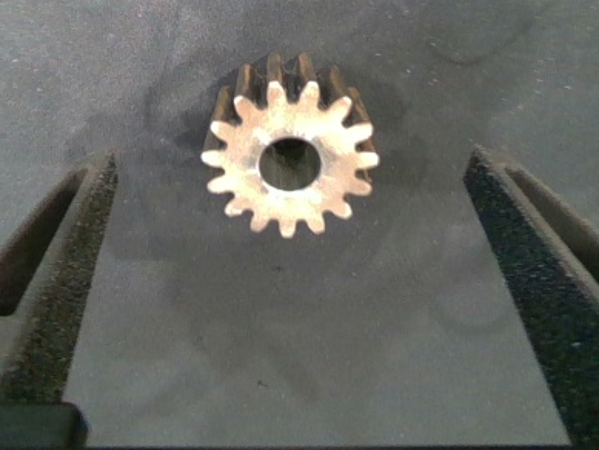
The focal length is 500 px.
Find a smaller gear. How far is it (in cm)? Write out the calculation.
Location: (291, 164)
Endpoints: (211, 125), (373, 166)
Size in pixels = √((373 - 211)² + (166 - 125)²) = 167 px
Physical size ≈ 4.1 cm
Depth = focal length · physical size / size in pixels = 500 · 4.1 / 167 = 12.3 cm
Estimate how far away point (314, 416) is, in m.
0.209
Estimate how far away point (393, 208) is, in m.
0.157
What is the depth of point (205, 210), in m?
0.160
